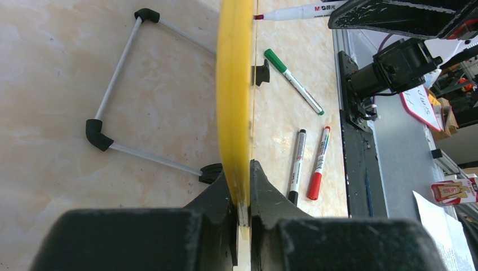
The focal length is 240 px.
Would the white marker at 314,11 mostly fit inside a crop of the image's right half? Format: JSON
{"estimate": "yes"}
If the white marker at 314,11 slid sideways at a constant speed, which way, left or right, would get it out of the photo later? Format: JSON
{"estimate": "left"}
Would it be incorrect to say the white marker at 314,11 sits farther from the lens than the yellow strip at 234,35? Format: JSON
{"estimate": "no"}
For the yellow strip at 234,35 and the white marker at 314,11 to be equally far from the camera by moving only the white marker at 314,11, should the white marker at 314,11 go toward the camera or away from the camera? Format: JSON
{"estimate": "toward the camera"}
